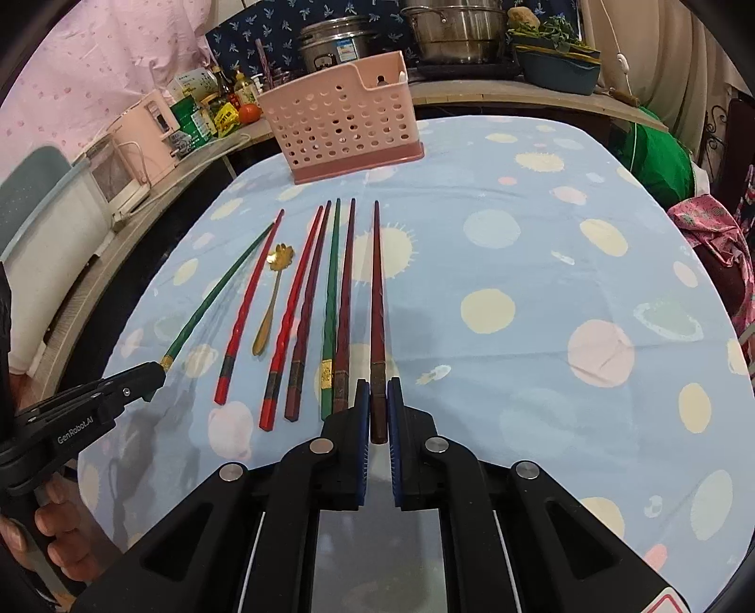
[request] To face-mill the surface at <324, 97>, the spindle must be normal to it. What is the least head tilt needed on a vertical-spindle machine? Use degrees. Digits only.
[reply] 89
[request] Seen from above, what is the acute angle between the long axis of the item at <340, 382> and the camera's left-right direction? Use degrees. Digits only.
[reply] 84
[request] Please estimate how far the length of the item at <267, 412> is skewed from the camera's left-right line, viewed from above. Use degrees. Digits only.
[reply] 74
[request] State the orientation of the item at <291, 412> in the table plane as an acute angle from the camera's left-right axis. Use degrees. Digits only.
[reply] 79
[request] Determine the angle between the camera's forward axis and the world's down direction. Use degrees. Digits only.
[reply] 41
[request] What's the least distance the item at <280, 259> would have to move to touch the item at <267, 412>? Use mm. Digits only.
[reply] 13
